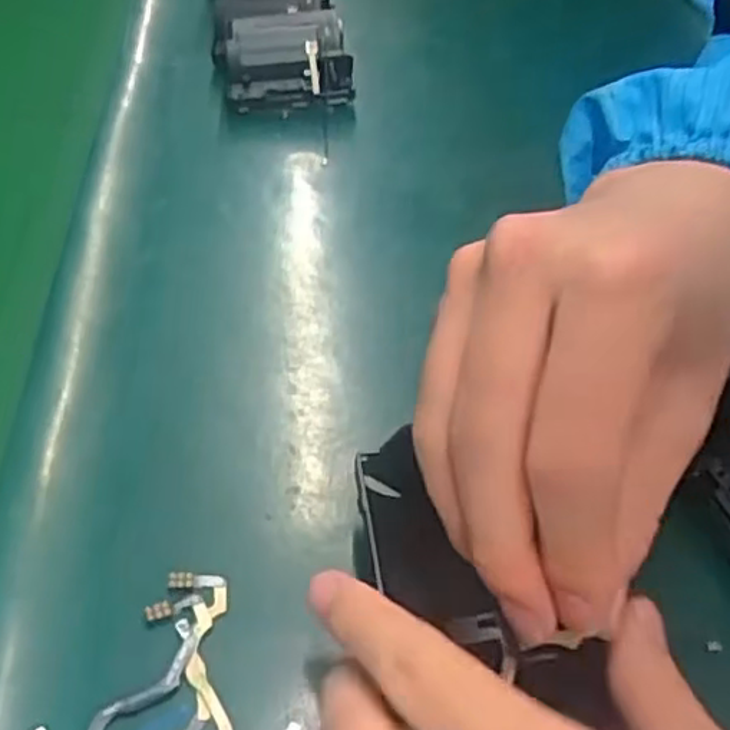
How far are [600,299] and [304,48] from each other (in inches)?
11.33

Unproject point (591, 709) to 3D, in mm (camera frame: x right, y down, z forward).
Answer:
(53, 83, 226)

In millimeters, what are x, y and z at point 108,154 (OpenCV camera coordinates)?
(-132, -109, 401)

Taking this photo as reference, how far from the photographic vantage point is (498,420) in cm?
20.6

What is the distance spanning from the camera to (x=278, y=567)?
0.27m

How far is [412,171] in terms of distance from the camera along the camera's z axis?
411mm

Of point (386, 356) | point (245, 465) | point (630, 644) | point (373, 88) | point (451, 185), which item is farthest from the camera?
point (373, 88)

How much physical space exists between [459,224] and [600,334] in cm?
20.6

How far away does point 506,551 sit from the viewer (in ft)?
0.70

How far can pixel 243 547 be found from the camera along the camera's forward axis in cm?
27.2

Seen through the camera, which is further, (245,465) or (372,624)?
(245,465)

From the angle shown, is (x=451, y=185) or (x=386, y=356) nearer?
(x=386, y=356)

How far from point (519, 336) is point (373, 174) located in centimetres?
22.4

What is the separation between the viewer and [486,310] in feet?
0.68

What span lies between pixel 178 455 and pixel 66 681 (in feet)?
0.27

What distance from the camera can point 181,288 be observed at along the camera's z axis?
1.132 feet

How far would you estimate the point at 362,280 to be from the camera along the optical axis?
359mm

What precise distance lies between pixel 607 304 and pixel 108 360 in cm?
19.8

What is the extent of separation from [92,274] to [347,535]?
162 mm

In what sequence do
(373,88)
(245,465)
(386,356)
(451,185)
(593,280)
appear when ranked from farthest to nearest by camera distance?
1. (373,88)
2. (451,185)
3. (386,356)
4. (245,465)
5. (593,280)

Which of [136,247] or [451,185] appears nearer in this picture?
[136,247]

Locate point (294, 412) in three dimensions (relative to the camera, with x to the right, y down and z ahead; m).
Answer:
(-0.027, 0.017, 0.310)

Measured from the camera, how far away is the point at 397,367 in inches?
12.76
